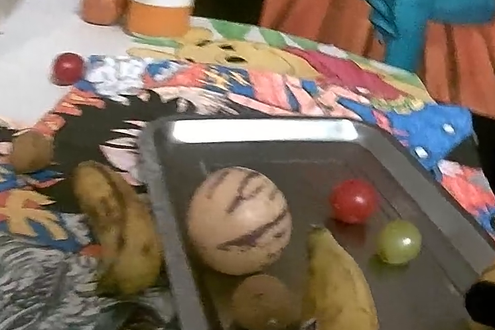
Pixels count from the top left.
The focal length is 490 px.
(1) To bring the red fruit at pixel (68, 69) to the striped melon, is the motion to the right or to the left in the image?
Solution: Right.
(2) Direction in the image for moving the metal tray at pixel (262, 129) to the red tomato at pixel (353, 202)? Answer up or down.
Solution: Down.
(3) The brown fruit at pixel (265, 305) is fixed in place. Closer to the camera or farther from it: which way does the metal tray at pixel (262, 129) have to go to reach it?
Solution: Closer.
(4) Seen in the photo, is the red tomato at pixel (353, 202) positioned left or right of the brown fruit at pixel (265, 305)?
Solution: Right.
